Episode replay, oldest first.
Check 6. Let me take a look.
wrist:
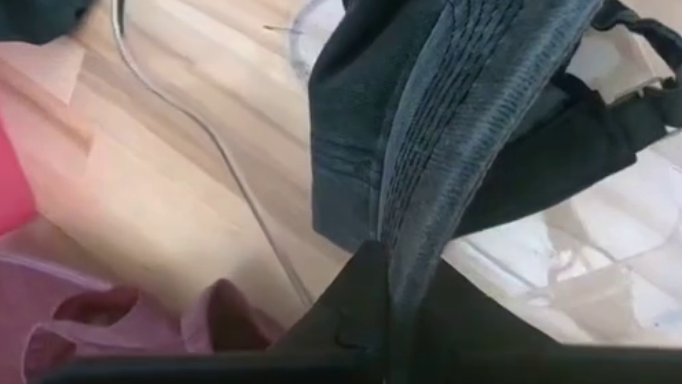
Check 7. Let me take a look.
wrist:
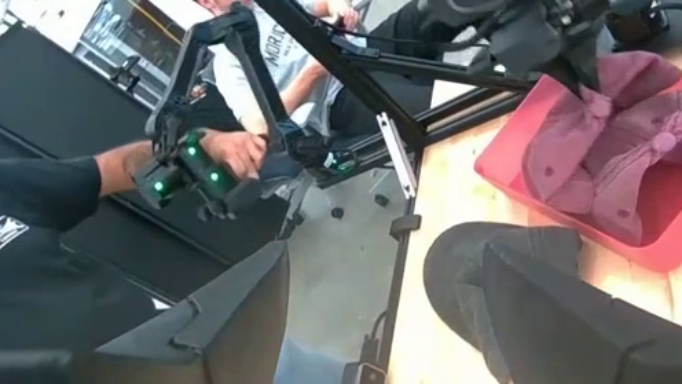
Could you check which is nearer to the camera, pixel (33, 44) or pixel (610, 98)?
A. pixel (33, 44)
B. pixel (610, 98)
B.

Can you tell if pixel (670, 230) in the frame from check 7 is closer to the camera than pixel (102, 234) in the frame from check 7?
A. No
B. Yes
B.

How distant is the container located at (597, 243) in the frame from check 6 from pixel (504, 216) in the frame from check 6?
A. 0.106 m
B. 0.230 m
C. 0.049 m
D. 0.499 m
C.

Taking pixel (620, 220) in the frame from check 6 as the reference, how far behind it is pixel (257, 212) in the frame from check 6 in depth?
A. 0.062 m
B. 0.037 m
A.

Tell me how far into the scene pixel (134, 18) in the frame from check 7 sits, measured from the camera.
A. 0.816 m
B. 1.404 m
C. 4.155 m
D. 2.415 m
C.

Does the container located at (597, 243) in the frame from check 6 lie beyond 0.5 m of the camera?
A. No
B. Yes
A.

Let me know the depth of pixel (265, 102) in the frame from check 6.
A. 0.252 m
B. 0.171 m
A.

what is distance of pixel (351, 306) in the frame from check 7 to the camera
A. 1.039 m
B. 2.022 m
B.

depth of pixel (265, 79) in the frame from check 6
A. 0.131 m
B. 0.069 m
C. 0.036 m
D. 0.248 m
D.

